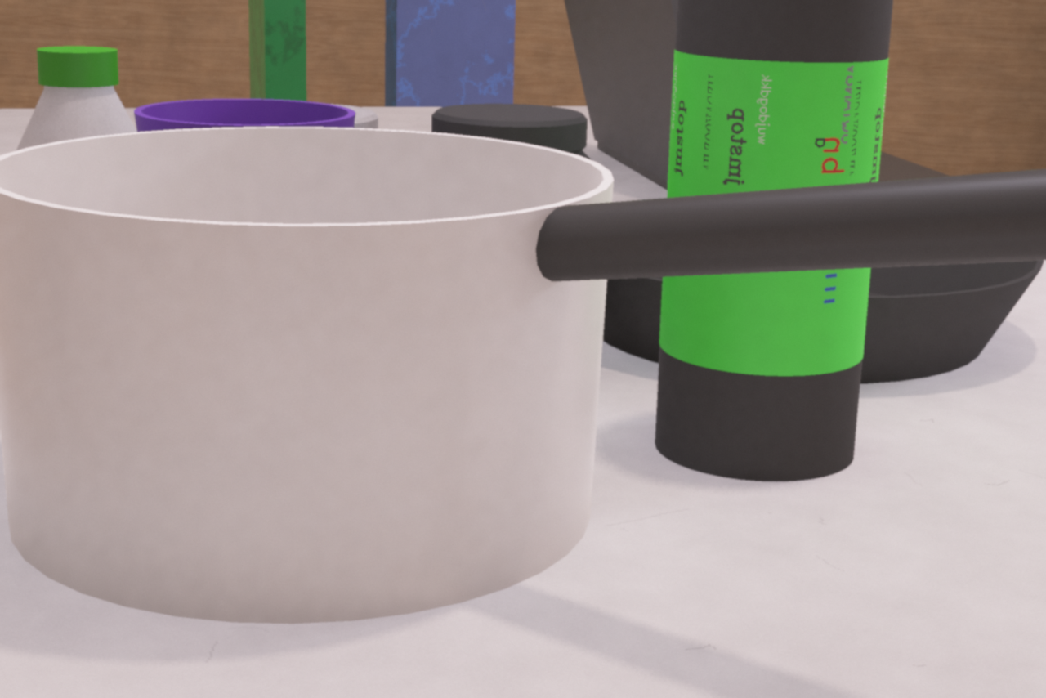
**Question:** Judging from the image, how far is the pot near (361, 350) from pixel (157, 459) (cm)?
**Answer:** 6.6

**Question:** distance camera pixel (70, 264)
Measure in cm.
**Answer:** 44.0

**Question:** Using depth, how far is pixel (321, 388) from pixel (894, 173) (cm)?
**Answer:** 87.4

